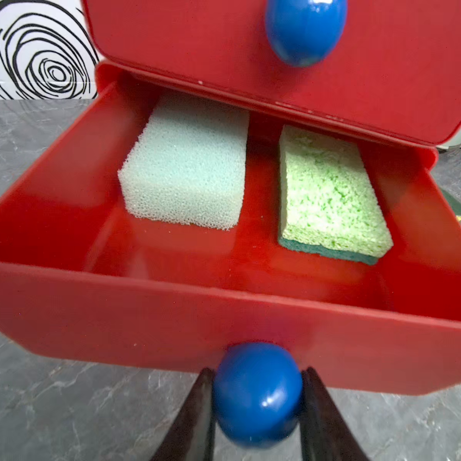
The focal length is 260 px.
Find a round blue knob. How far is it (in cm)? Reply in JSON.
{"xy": [303, 24], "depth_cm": 9.4}
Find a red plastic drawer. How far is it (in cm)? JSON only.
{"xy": [98, 285], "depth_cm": 7.1}
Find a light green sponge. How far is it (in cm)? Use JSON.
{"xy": [334, 224], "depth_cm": 16.3}
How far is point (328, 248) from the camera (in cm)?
16.8
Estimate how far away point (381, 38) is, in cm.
11.1
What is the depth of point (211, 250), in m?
0.16
